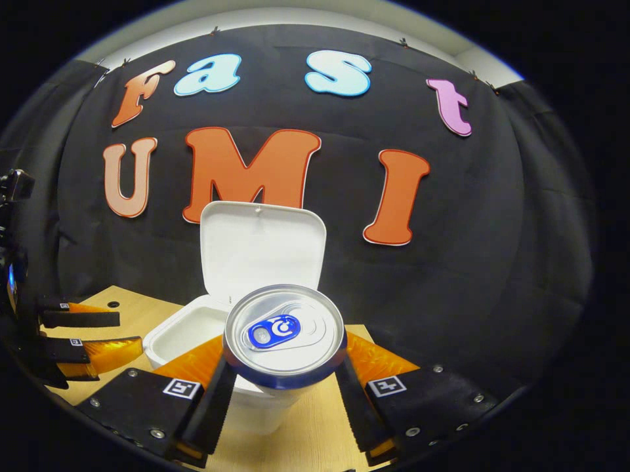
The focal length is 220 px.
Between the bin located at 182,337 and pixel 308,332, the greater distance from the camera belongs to the bin located at 182,337.
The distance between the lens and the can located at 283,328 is 9.2cm.
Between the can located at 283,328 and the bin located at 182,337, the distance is 26.0cm.
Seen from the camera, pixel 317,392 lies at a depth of 38.5cm.
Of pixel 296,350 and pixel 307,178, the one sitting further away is pixel 307,178.
